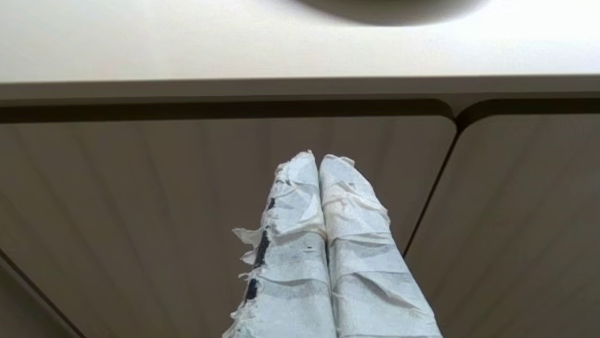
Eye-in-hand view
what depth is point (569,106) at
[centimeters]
Estimated at 39.1 cm.
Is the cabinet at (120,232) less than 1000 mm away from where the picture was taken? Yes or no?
Yes
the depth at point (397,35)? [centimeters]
About 37.9 cm from the camera.
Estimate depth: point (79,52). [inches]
I'd estimate 14.1 in.
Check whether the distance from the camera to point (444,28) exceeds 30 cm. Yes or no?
Yes
